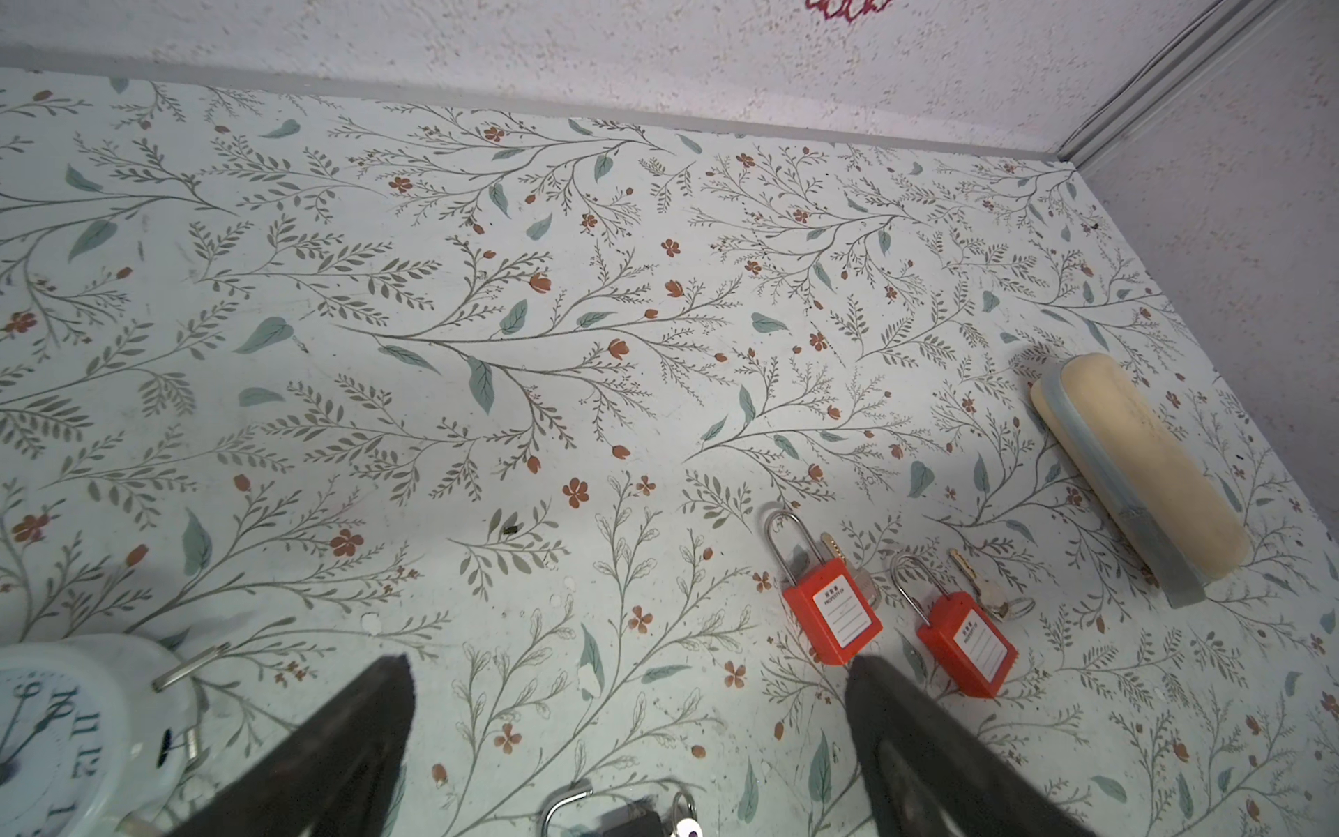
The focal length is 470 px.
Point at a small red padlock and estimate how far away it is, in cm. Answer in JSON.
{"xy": [825, 600], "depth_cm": 28.2}
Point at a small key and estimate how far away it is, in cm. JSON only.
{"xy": [992, 597], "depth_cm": 32.9}
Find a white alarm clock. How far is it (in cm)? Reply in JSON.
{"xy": [100, 722], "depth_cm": 17.6}
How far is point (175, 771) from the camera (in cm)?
19.9
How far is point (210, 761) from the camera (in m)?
0.207
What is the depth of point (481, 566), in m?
0.264
